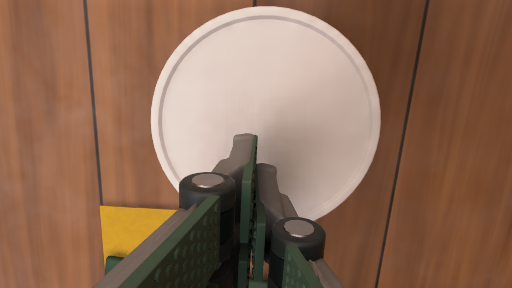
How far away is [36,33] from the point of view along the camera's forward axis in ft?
0.92

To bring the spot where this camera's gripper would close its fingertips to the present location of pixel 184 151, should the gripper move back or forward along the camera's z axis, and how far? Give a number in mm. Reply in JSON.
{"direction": "forward", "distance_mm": 40}

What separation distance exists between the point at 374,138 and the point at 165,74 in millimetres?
135

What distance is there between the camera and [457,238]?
1.069 feet

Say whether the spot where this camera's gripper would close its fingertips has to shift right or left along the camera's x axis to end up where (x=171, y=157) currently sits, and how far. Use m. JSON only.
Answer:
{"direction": "left", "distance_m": 0.053}

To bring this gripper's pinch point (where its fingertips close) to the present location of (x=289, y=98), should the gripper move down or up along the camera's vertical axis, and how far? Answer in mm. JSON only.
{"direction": "up", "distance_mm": 57}

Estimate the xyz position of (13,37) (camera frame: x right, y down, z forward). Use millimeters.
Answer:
(-206, -91, 281)

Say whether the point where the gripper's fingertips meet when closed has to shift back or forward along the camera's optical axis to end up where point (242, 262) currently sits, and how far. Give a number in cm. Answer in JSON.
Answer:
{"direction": "back", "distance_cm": 4.4}

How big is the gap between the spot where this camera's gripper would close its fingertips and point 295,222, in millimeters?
52

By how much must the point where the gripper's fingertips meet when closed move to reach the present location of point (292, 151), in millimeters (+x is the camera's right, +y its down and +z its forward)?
(25, -24, 39)

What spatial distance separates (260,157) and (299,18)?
0.286 feet

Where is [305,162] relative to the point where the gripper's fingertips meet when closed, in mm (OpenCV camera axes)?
(34, -17, 41)

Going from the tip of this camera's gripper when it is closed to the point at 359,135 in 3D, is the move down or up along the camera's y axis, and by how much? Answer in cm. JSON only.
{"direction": "up", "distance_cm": 3.5}

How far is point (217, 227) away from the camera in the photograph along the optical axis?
10.7 centimetres

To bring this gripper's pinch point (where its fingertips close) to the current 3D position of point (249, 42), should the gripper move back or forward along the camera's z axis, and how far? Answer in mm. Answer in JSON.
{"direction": "forward", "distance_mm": 21}

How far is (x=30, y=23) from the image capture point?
27.8 cm

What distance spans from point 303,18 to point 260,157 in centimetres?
8.8

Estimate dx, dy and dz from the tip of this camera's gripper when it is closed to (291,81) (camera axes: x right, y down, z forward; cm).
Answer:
(2.3, -6.7, 2.7)

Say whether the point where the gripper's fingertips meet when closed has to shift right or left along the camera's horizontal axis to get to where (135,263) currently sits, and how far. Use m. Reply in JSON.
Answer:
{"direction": "left", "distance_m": 0.025}

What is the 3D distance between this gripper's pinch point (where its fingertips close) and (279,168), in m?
0.05
